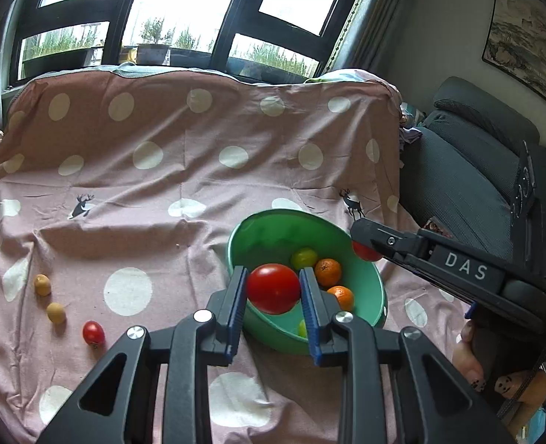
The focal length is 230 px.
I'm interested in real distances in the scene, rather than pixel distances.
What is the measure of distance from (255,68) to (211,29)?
0.369 meters

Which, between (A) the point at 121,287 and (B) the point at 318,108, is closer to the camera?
(A) the point at 121,287

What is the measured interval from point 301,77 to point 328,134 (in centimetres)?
97.3

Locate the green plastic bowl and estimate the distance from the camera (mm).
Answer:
(254, 230), 305 mm

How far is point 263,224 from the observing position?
31.4 cm

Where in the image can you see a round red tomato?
(274, 288)

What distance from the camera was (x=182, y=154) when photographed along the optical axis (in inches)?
17.34

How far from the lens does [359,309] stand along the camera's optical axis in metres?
0.278

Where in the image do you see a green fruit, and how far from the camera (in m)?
(304, 258), 0.331 m

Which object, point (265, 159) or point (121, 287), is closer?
point (121, 287)

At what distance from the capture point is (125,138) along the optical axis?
0.405 meters

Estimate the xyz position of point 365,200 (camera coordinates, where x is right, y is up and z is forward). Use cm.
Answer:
(24.6, 5.6, 56.6)

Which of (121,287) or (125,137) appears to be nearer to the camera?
(121,287)

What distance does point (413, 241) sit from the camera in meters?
0.093

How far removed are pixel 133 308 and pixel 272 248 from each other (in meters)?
0.216

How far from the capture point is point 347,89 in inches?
22.39

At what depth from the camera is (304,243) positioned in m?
0.355

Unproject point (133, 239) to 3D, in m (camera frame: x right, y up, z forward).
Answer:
(-0.191, -0.025, 0.267)

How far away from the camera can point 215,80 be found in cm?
49.5

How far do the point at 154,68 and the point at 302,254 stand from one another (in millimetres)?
611
